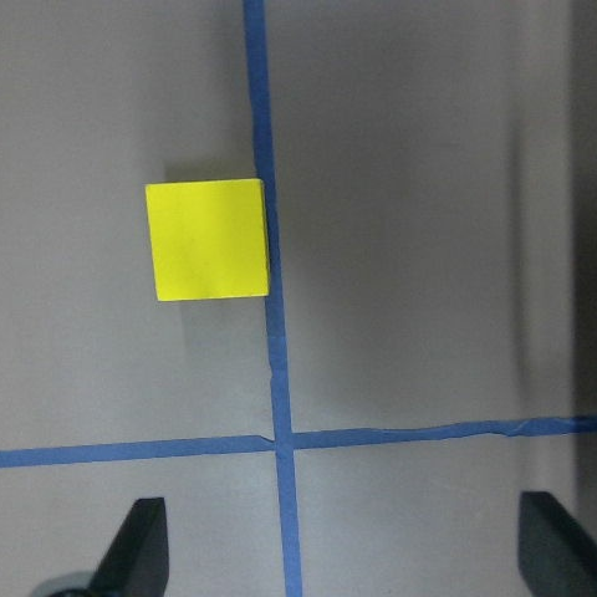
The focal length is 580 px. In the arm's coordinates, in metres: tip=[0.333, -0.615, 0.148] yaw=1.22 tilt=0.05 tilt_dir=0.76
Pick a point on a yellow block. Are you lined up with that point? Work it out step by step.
Yellow block: pixel (207, 224)
Going straight down, the gripper lands at: (305, 367)
Offset right in the image ~ -0.045 m
Offset up in the image ~ 0.078 m
Image right, in the arm's axes = (cos(yaw), sin(yaw)) = (cos(1.22), sin(1.22)) = (0.344, 0.939)
Image up, in the arm's axes = (-sin(yaw), cos(yaw)) = (-0.939, 0.344)
Move = offset right * image right + offset up * image up = -0.045 * (0.344, 0.939) + 0.078 * (-0.939, 0.344) = (-0.089, -0.015) m
Goal = tip + move = (0.333, -0.615) + (-0.089, -0.015) = (0.244, -0.630) m
Distance to move = sqrt((-0.089)**2 + (-0.015)**2) = 0.090 m
Lined up (within 0.02 m)? 0.090 >= 0.02, so no
